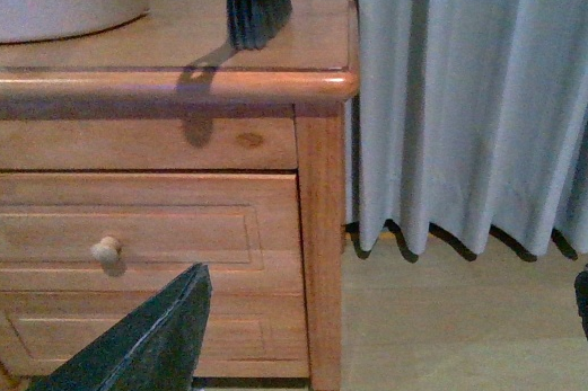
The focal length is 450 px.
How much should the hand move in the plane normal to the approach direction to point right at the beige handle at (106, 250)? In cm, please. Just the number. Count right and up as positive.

-25.2, -21.2

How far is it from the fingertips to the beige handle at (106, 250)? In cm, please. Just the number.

42.5

